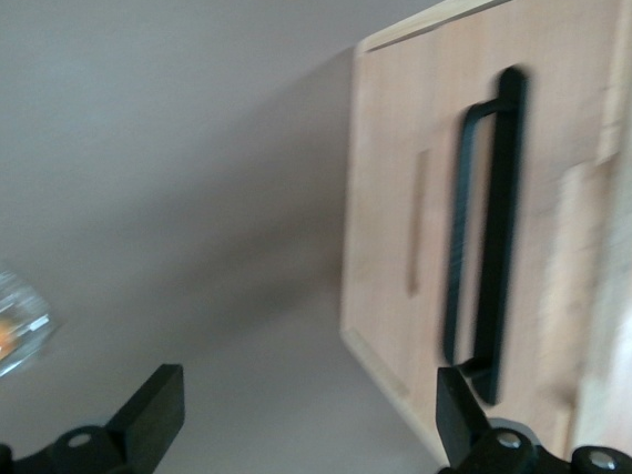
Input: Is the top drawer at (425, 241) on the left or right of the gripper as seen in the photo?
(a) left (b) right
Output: b
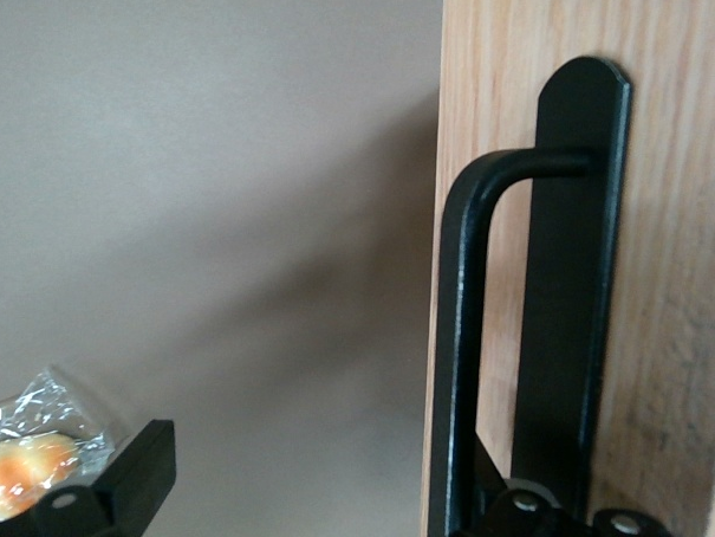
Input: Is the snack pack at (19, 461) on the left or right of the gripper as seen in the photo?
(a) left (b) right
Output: a
